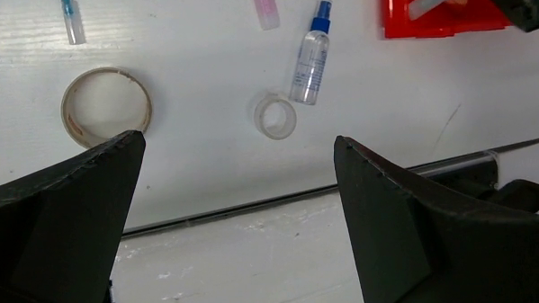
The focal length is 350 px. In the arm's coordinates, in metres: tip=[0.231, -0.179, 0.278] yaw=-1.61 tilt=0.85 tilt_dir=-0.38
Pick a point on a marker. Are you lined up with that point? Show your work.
Marker: pixel (74, 25)
Spot straight below the gripper: (162, 93)
Error right in the image: about -0.088 m
Error up in the image: about 0.073 m
Image right, in the arm's axes = (cos(yaw), sin(yaw)) = (cos(-1.61), sin(-1.61)) = (-0.039, -0.999)
Image up, in the arm's axes = (-sin(yaw), cos(yaw)) = (0.999, -0.039)
Move = error right * image right + error up * image up = -0.088 * (-0.039, -0.999) + 0.073 * (0.999, -0.039) = (0.076, 0.085) m
Target = tip + move = (0.231, -0.179) + (0.076, 0.085) = (0.307, -0.094) m
Distance to move = sqrt(0.076^2 + 0.085^2) = 0.114 m
Lined up (within 0.02 m)? 0.114 >= 0.02, so no
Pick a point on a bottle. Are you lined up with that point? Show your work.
Bottle: pixel (311, 59)
Spot straight below the gripper: (162, 93)
Error right in the image: about 0.176 m
Error up in the image: about 0.039 m
Image right, in the arm's axes = (cos(yaw), sin(yaw)) = (cos(-1.61), sin(-1.61)) = (-0.039, -0.999)
Image up, in the arm's axes = (-sin(yaw), cos(yaw)) = (0.999, -0.039)
Move = error right * image right + error up * image up = 0.176 * (-0.039, -0.999) + 0.039 * (0.999, -0.039) = (0.032, -0.177) m
Target = tip + move = (0.231, -0.179) + (0.032, -0.177) = (0.263, -0.356) m
Distance to move = sqrt(0.032^2 + (-0.177)^2) = 0.180 m
Lined up (within 0.02 m)? 0.180 >= 0.02, so no
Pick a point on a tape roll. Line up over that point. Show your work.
Tape roll: pixel (105, 102)
Spot straight below the gripper: (162, 93)
Error right in the image: about -0.061 m
Error up in the image: about -0.008 m
Image right, in the arm's axes = (cos(yaw), sin(yaw)) = (cos(-1.61), sin(-1.61)) = (-0.039, -0.999)
Image up, in the arm's axes = (-sin(yaw), cos(yaw)) = (0.999, -0.039)
Move = error right * image right + error up * image up = -0.061 * (-0.039, -0.999) + (-0.008) * (0.999, -0.039) = (-0.006, 0.061) m
Target = tip + move = (0.231, -0.179) + (-0.006, 0.061) = (0.225, -0.118) m
Distance to move = sqrt((-0.006)^2 + 0.061^2) = 0.061 m
Lined up before the move (within 0.02 m)? 0.061 >= 0.02, so no
